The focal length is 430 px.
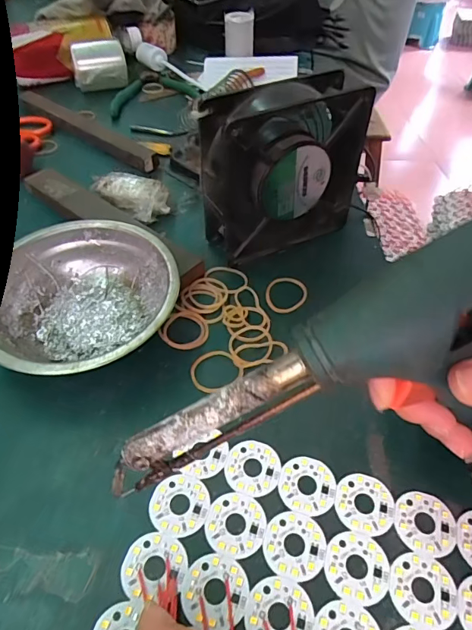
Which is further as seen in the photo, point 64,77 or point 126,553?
point 64,77

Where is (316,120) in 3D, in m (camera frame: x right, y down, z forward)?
(0.063, -0.152, 0.335)

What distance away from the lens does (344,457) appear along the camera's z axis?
9.59 inches

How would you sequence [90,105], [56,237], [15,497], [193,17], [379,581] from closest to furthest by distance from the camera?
[379,581] < [15,497] < [56,237] < [90,105] < [193,17]

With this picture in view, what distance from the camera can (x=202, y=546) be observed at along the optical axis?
0.696 feet

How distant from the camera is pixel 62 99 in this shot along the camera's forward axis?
57.1 cm

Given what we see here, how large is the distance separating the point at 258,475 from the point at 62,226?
0.22m

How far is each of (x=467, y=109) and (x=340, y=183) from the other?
2.64 metres

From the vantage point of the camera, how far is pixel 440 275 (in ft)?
0.48

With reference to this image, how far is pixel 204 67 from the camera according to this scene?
23.88 inches

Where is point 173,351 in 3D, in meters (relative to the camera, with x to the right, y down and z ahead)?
(-0.042, 0.024, 0.290)

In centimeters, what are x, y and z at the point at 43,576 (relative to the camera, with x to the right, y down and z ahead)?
(-9.2, 12.4, 20.4)

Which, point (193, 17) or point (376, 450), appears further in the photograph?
point (193, 17)

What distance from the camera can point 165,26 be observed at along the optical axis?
2.102ft

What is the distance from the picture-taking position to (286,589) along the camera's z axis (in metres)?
0.20

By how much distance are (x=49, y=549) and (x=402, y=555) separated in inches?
6.86

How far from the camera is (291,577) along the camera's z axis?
8.05 inches

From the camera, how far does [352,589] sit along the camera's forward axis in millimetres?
201

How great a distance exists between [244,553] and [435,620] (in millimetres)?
90

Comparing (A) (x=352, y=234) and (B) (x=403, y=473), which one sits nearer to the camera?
(B) (x=403, y=473)

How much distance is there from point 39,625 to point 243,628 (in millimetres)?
91

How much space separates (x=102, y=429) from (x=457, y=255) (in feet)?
0.68

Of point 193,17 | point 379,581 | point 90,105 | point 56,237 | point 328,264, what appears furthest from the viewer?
point 193,17
